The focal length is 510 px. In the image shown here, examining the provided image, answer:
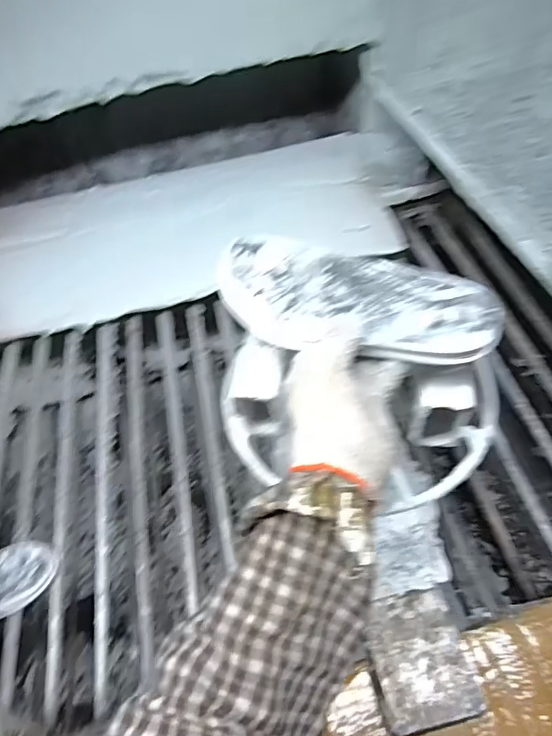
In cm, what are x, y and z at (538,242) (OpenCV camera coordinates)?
(41.1, -19.7, 79.2)

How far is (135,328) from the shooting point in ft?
3.544

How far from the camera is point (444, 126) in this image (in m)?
0.981

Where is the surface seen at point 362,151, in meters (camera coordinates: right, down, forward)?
(0.222, -0.557, 1.302)

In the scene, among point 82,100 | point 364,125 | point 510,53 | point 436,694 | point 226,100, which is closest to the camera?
point 436,694

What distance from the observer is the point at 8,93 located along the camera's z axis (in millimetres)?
1106

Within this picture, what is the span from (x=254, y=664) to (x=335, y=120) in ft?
5.517

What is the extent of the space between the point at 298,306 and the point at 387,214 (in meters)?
0.772

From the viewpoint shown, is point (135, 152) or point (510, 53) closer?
point (510, 53)

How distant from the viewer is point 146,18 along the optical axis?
1.079 m

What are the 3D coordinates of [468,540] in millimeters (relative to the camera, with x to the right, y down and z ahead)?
(437, 392, 1147)

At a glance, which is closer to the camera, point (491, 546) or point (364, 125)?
point (491, 546)

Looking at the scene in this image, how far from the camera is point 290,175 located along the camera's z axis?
1378mm

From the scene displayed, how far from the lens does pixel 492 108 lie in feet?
2.729

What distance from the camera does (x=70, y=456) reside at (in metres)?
0.903

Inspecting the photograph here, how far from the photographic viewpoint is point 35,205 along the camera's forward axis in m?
1.371

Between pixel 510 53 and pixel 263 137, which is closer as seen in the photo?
pixel 510 53

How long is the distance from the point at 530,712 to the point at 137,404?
2.459 ft

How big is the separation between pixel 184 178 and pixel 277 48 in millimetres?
471

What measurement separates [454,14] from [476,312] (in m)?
0.735

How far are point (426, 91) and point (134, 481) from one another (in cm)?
92.9

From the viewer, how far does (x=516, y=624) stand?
0.622m

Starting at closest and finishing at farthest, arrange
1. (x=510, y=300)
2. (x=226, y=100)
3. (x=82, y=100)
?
(x=510, y=300) → (x=82, y=100) → (x=226, y=100)
